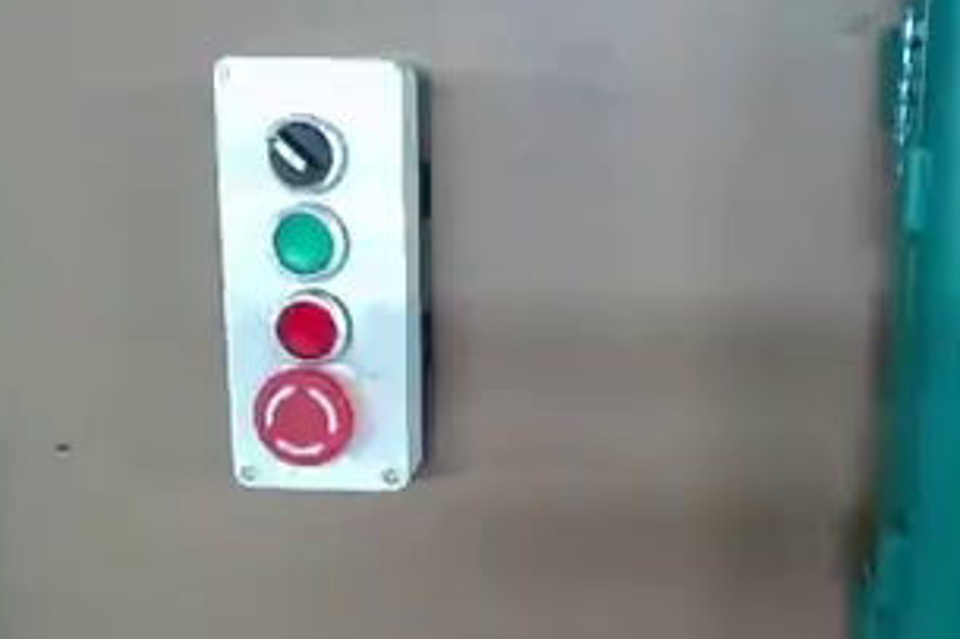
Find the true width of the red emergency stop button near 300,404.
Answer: ~3.8cm
